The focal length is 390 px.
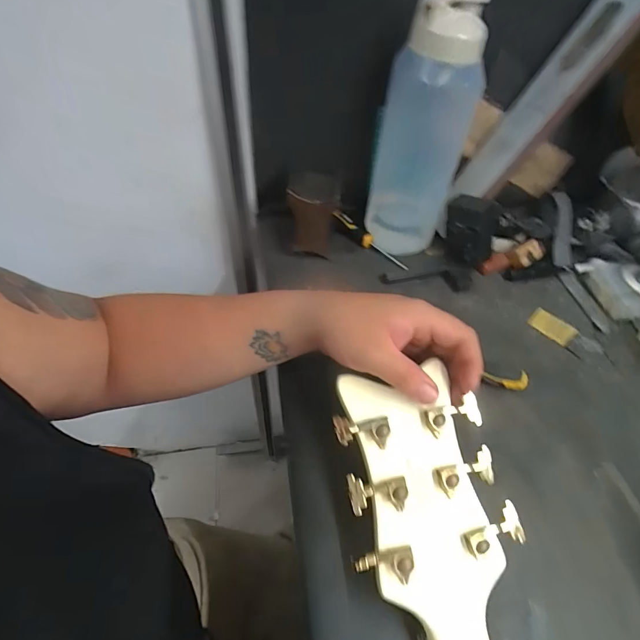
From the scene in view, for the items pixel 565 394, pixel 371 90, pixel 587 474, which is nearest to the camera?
pixel 587 474

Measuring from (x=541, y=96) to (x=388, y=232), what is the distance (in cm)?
23.3

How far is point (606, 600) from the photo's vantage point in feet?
0.95

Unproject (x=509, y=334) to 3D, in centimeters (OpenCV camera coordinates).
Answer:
(22.2, 1.8, 44.3)

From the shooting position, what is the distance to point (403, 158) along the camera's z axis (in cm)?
47.3

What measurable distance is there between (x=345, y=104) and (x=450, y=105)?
0.15 m

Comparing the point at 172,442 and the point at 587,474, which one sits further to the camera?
the point at 172,442

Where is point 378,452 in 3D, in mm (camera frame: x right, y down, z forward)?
(46, 103, 295)

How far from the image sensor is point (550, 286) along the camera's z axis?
1.665 feet

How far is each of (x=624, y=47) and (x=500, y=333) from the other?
315 mm

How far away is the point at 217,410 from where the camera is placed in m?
1.07

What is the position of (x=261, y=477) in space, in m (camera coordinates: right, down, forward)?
(-0.161, 0.441, 1.078)

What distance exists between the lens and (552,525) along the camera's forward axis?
32.1cm

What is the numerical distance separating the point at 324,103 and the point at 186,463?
96.4 centimetres

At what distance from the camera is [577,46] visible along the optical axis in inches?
16.43

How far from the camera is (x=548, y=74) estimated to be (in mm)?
439

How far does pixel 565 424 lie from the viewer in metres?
0.38

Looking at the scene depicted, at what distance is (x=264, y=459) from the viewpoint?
1083mm

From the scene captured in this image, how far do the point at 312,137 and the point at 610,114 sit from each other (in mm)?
381

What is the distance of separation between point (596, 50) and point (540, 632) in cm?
54.5

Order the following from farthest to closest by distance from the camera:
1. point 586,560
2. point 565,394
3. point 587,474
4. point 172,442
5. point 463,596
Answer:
point 172,442 > point 565,394 > point 587,474 > point 586,560 > point 463,596

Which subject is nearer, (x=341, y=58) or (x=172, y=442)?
(x=341, y=58)

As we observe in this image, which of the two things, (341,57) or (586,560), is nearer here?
(586,560)
